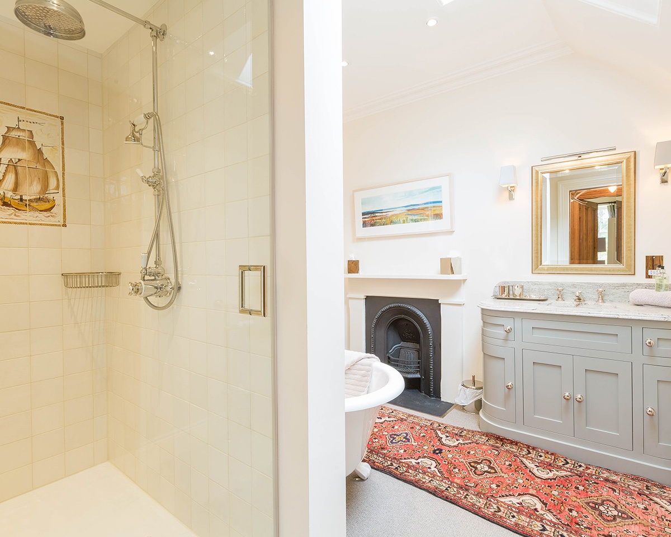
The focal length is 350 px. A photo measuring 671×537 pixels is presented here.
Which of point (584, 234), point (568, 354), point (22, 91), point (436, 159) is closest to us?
point (22, 91)

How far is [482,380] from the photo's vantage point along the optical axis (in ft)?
9.94

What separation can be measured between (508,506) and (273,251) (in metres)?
1.77

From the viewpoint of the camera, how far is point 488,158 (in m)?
2.99

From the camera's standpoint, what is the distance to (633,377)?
200cm

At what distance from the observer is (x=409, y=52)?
108 inches

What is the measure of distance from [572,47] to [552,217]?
3.99 feet

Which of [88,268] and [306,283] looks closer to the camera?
[306,283]

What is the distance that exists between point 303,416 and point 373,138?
129 inches

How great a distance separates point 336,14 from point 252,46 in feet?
0.89

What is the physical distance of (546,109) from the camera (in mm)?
2721

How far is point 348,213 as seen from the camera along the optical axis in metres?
3.89

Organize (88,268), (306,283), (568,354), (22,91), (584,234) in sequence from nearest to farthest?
(306,283)
(22,91)
(88,268)
(568,354)
(584,234)

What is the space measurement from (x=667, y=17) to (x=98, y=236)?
9.04ft

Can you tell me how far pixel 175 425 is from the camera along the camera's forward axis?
140 centimetres

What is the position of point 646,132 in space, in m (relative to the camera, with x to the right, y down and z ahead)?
(2.09, -0.91, 2.37)

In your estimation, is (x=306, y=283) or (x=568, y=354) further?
(x=568, y=354)

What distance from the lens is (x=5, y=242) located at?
1353 mm

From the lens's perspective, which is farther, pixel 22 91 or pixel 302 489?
pixel 22 91

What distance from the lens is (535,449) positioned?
7.48 feet

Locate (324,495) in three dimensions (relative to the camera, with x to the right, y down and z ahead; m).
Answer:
(-0.03, 0.67, 1.04)

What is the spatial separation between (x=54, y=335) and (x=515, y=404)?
2.66 metres

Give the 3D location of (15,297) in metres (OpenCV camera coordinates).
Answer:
(-1.29, 0.12, 1.42)
